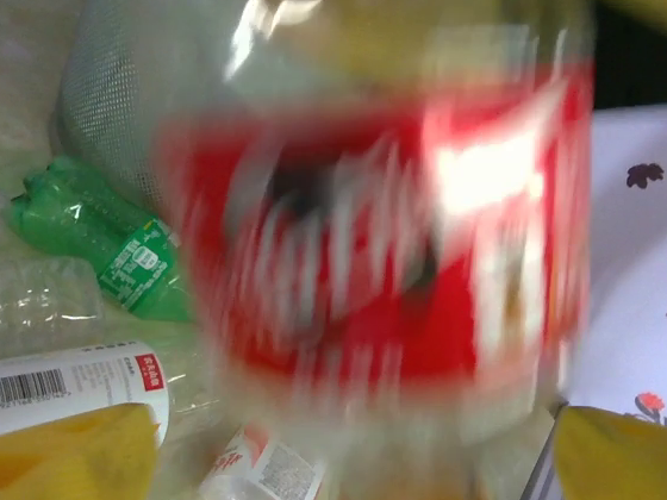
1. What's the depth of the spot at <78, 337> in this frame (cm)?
~26.3 cm
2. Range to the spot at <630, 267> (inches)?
~24.3 in
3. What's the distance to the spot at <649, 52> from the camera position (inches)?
~3.9 in
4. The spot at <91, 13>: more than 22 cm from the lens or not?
Yes
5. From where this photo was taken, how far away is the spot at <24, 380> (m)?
~0.214 m
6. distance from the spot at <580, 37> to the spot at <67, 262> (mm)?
~264 mm
